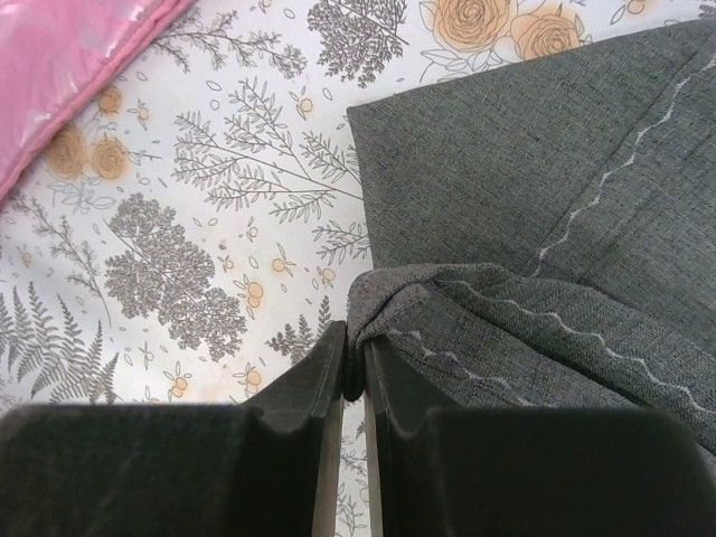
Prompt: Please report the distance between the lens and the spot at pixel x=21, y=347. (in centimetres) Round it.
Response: Approximately 36 centimetres.

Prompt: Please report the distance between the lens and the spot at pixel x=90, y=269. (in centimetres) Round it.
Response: Approximately 32 centimetres.

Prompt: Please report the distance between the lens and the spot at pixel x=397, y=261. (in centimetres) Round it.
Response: Approximately 24 centimetres.

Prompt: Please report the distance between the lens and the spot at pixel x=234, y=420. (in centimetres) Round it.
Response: Approximately 4 centimetres.

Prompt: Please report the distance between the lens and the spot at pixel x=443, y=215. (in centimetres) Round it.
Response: Approximately 24 centimetres.

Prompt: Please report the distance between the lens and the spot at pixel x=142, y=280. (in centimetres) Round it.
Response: Approximately 31 centimetres.

